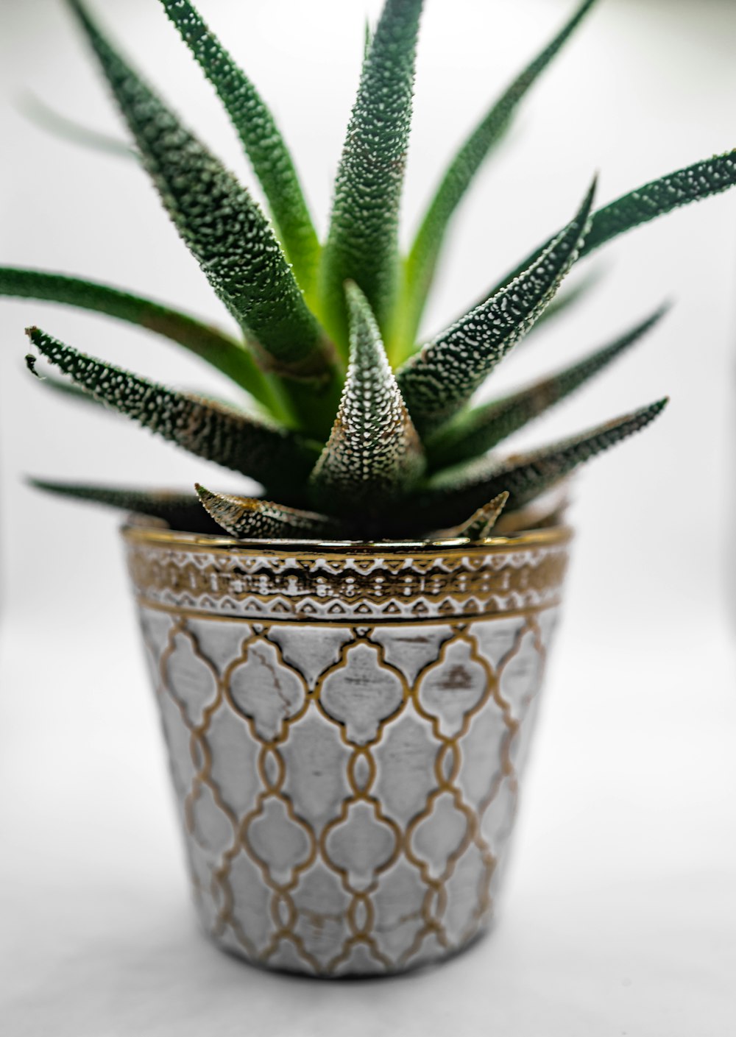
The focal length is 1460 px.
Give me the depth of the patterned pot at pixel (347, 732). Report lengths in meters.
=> About 0.265 m.
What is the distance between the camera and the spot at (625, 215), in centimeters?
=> About 26.2 cm.
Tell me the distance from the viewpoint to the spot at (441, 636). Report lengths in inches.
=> About 10.4 in.
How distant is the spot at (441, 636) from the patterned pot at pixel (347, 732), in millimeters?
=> About 25 mm.
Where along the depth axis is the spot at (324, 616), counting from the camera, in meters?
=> About 0.259 m.
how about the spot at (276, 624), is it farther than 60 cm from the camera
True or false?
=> False.
